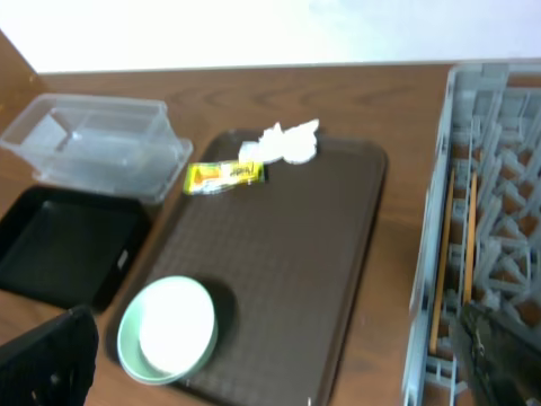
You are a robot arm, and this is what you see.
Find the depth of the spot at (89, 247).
22.9 inches
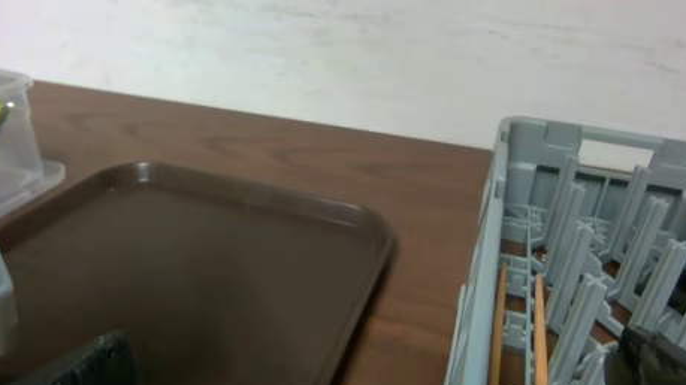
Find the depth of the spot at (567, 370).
10.7 inches
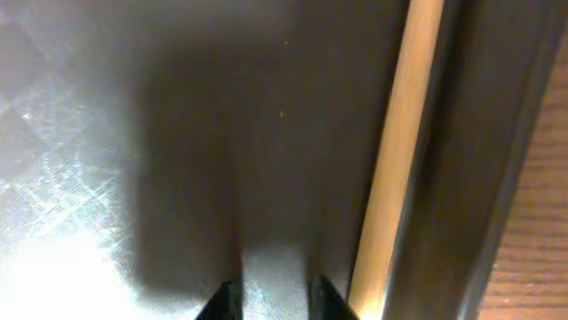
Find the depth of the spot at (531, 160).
4.2 inches
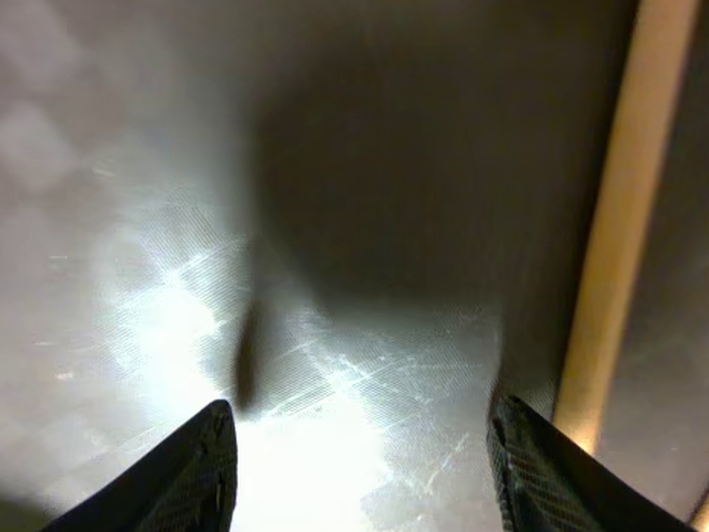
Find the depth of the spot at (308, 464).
4.1 inches
